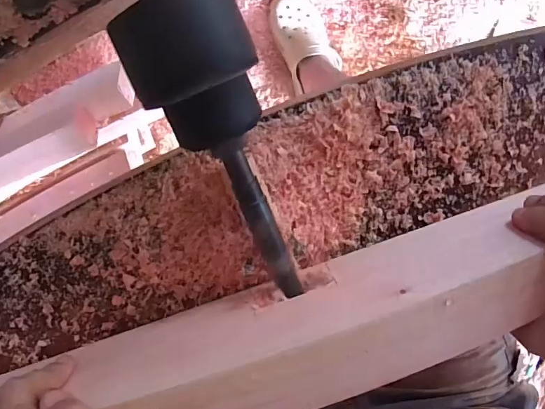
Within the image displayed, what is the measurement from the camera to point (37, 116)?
24.40 inches

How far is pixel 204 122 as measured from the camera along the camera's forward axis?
212 millimetres

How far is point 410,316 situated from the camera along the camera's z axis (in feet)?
0.71

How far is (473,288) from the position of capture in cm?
21.7

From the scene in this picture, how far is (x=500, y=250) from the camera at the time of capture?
23.2 centimetres

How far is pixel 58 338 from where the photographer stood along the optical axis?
28.1 centimetres

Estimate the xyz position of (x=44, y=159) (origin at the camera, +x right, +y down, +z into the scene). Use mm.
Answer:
(-362, -84, 622)

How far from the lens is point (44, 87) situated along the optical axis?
76.0cm

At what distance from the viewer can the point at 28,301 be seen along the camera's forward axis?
0.27m

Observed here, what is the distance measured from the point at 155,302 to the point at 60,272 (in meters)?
0.07

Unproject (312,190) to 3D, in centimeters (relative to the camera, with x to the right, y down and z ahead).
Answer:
(2.6, -0.9, 27.8)

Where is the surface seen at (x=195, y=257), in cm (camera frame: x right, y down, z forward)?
(-5.1, 3.5, 28.0)

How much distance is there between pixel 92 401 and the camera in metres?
0.21
